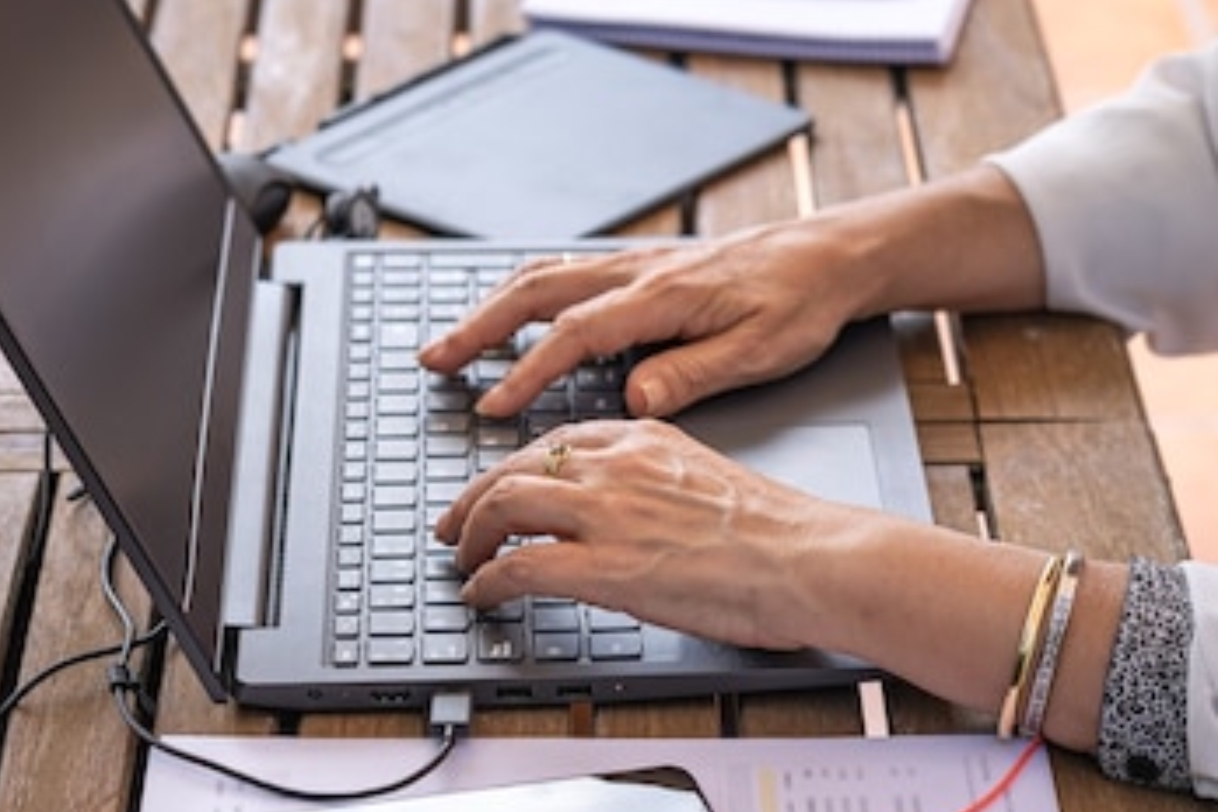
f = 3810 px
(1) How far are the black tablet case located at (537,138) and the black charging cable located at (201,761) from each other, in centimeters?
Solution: 38.3
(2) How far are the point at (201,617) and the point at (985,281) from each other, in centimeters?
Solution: 33.5
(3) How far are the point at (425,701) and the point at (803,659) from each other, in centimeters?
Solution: 12.1
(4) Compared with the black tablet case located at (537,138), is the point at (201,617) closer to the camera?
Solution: yes
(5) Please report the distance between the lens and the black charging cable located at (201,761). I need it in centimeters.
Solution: 119.5
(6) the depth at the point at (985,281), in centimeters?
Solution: 136.8
